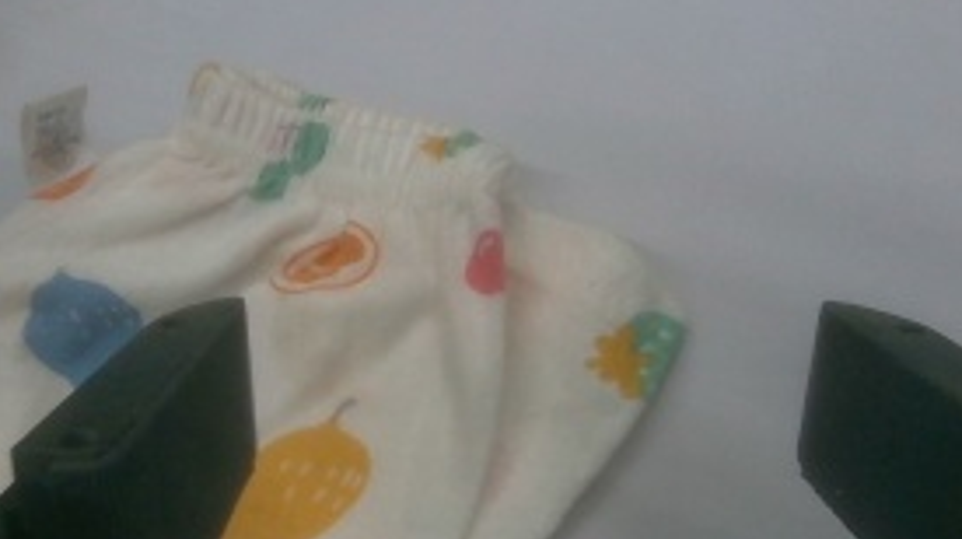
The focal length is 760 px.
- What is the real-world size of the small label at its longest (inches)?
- 1 in
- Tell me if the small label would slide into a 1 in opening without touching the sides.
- yes
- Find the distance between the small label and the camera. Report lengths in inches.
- 8 in
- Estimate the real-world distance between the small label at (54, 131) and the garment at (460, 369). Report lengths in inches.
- 5 in
